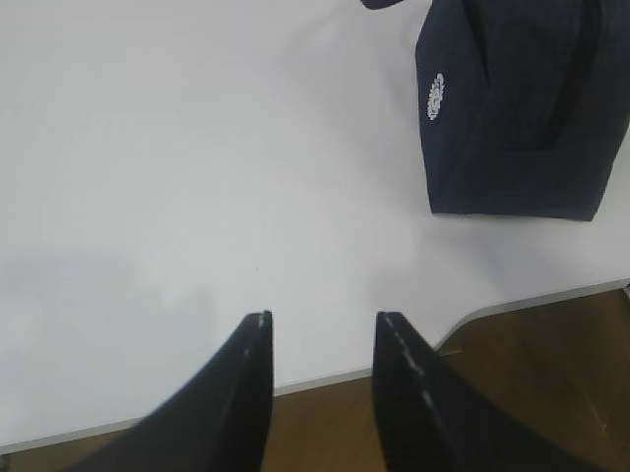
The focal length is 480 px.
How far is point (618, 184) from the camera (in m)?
0.40
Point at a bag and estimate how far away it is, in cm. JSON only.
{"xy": [524, 81], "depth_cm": 27.1}
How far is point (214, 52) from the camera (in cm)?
53.2
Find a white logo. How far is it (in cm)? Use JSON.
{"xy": [436, 95], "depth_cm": 36.3}
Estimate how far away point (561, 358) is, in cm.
103.1
